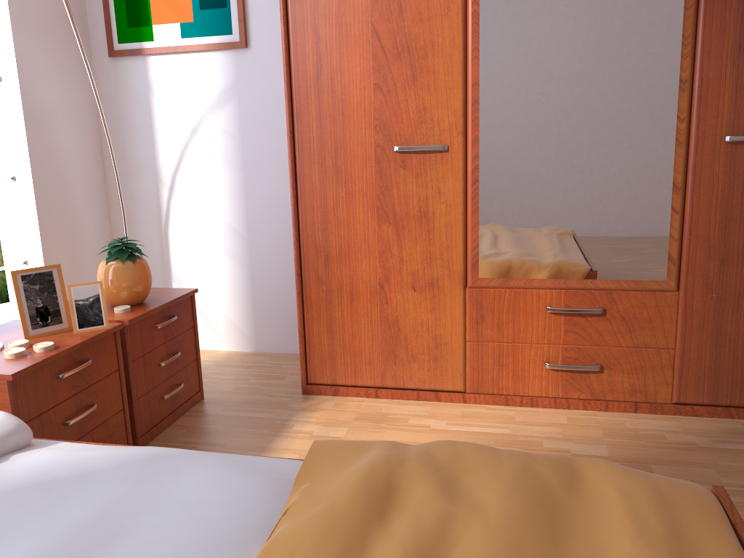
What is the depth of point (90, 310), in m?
1.81
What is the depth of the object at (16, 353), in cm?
162.9
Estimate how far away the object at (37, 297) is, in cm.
180.1
